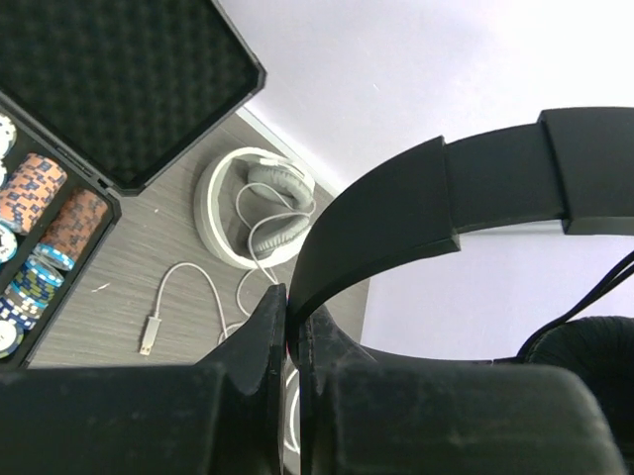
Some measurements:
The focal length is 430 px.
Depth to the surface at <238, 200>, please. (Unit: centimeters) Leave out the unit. 67.2
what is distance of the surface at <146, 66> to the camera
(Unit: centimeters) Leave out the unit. 42.4
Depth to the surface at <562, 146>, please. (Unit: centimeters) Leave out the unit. 7.6
